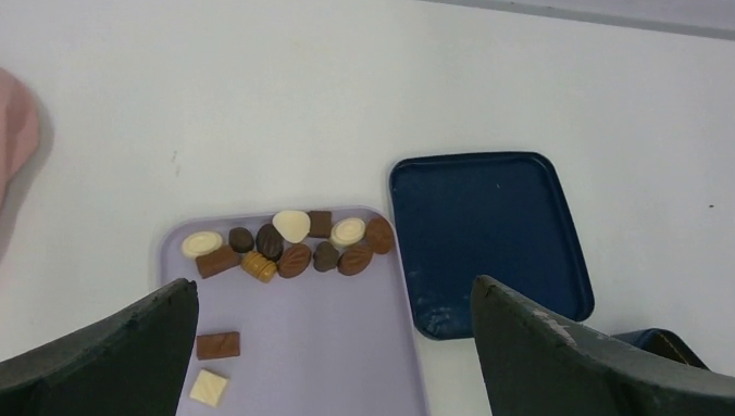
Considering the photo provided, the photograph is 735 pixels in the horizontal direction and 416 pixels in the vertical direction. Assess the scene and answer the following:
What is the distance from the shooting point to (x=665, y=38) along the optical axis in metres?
0.64

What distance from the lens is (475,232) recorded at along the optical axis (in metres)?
0.48

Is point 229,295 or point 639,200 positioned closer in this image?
point 229,295

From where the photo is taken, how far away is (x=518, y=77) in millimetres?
572

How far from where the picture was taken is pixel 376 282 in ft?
1.45

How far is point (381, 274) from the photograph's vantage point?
44.7cm

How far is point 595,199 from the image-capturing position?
528 mm

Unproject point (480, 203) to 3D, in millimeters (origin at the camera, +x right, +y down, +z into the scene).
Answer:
(116, -4, 496)

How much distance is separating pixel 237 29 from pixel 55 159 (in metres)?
0.23

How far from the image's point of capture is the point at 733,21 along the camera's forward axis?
2.218ft

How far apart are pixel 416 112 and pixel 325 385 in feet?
0.99

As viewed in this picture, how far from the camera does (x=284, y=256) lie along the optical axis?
42.1cm

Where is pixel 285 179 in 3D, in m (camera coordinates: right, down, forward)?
(-0.082, -0.028, 0.466)

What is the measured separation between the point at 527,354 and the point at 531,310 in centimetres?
1.1

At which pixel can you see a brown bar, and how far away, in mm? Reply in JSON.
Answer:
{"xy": [220, 344], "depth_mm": 383}

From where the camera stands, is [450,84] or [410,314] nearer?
[410,314]

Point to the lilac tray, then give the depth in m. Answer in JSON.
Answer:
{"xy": [328, 401], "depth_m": 0.396}

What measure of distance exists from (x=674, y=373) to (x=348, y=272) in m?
0.36

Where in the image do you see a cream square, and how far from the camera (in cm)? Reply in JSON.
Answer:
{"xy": [210, 386], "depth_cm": 37.0}

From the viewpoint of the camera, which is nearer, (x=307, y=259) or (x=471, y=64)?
(x=307, y=259)
